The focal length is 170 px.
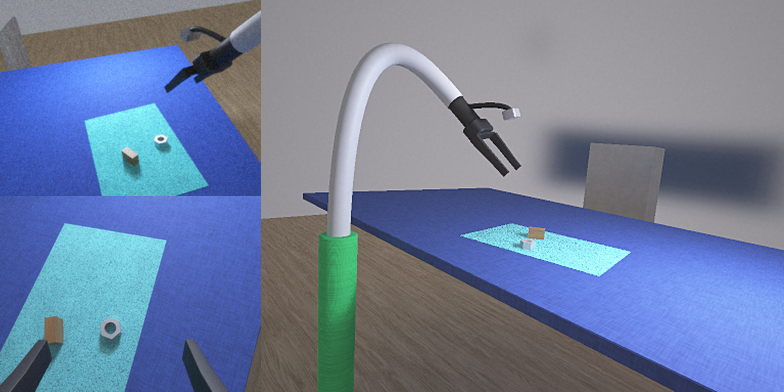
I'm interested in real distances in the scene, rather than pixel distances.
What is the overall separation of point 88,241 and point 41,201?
23.2cm

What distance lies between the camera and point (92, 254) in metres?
0.432

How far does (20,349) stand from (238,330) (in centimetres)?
45.6

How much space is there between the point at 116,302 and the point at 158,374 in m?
0.169

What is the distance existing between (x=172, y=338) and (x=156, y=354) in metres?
0.046

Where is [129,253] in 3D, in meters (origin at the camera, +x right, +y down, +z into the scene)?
(-0.003, -0.100, 0.420)

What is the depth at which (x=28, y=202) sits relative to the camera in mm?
527

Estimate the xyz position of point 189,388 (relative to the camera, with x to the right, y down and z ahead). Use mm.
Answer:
(108, 171, 309)

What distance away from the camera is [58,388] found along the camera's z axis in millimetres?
334

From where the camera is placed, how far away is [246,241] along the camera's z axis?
39.6 cm

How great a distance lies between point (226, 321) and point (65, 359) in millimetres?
337

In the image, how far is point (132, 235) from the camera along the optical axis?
1.436 ft

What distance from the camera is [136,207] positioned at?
0.469 meters

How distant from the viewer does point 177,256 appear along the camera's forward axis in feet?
1.324

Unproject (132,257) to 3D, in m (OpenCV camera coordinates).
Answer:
(0.004, -0.090, 0.416)

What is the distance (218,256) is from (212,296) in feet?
0.329

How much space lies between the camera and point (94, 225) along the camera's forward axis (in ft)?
1.526

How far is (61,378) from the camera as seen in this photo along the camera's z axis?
339mm
